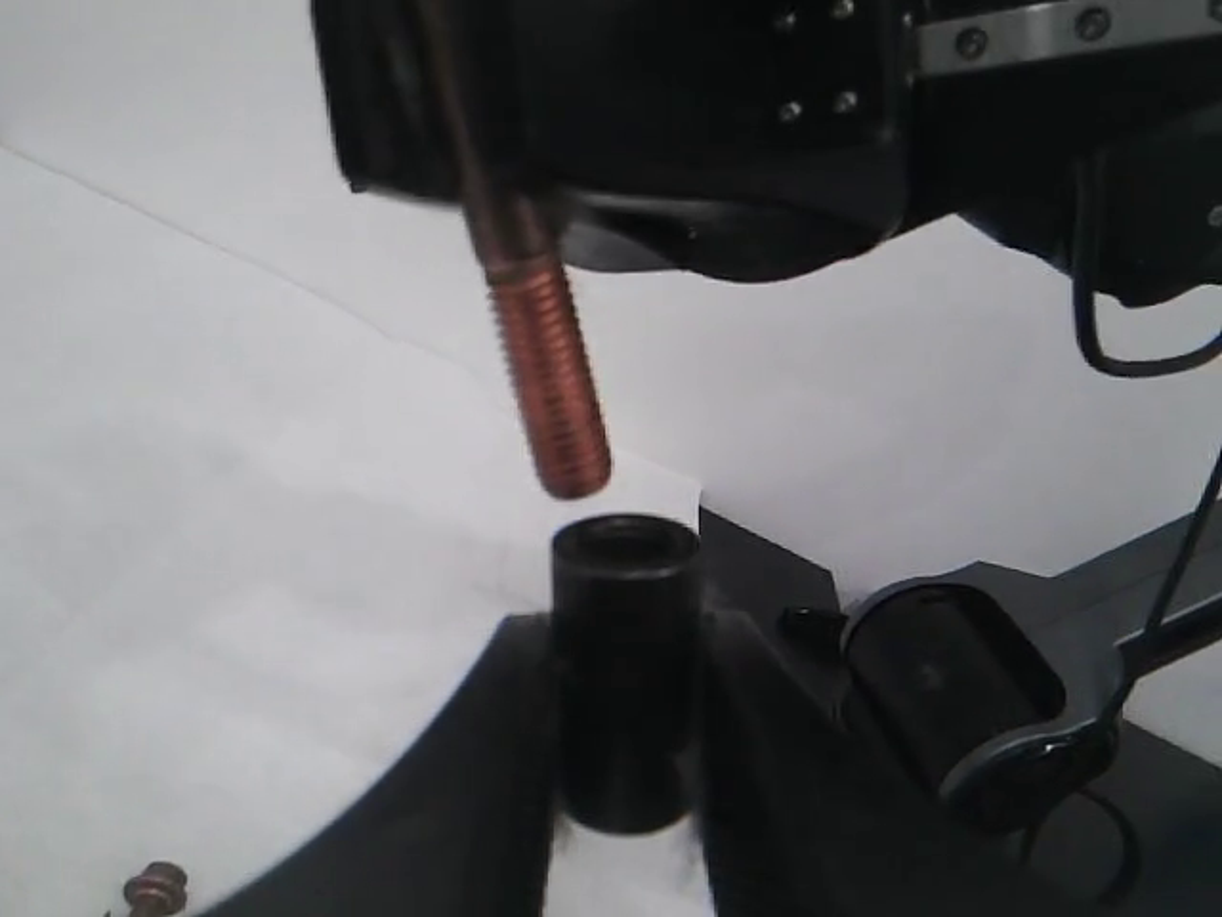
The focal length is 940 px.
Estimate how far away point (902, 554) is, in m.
0.683
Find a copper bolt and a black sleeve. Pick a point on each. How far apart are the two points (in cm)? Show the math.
Copper bolt: at (547, 363), depth ~ 13.0 cm
Black sleeve: at (625, 667), depth ~ 10.3 cm
Offset in the image plane ~ 3.6 cm
Depth offset = 13.0 - 10.3 = 2.7 cm
Total distance = sqrt(offset in the image plane**2 + depth offset**2) = sqrt(3.6**2 + 2.7**2) = 4.5 cm
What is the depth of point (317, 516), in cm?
47.4
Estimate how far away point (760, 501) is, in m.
0.677
